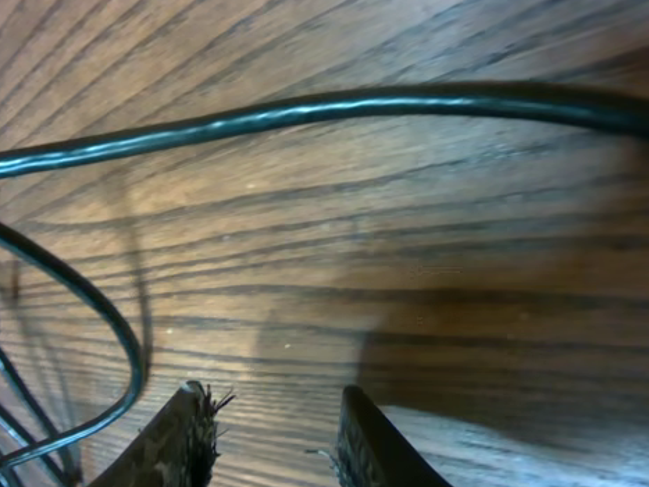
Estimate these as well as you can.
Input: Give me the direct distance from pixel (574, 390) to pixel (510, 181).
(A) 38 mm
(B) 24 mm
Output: A
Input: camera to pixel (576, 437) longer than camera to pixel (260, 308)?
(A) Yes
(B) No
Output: B
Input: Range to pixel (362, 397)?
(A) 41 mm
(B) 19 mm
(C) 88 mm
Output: C
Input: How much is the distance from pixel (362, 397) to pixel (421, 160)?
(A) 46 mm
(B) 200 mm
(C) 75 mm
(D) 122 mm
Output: A
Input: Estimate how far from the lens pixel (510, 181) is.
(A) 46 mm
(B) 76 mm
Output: B
